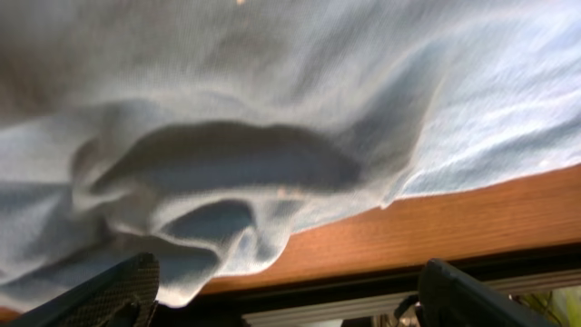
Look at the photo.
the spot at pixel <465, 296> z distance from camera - 7.2 centimetres
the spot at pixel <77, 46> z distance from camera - 7.1 centimetres
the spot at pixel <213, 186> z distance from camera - 11.2 centimetres
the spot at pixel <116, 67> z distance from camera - 7.5 centimetres
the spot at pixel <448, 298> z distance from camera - 8.0 centimetres
